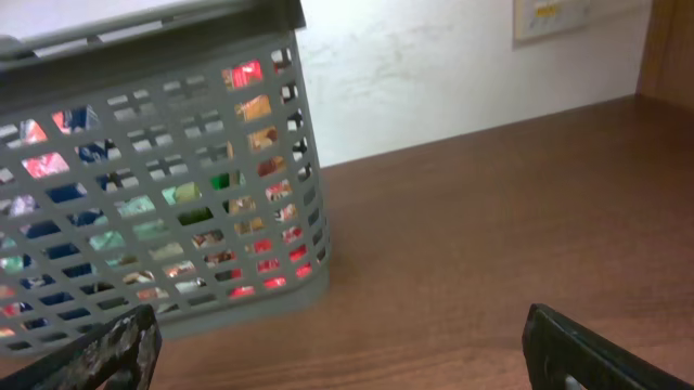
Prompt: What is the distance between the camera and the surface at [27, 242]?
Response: 26.6 cm.

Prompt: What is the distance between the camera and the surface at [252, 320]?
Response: 36.5 cm.

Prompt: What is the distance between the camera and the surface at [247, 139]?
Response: 25.1 cm.

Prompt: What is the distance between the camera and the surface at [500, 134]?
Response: 60.7 cm.

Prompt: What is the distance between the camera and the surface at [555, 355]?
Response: 8.1 cm.

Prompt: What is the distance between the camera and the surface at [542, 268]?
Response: 34.1 cm.

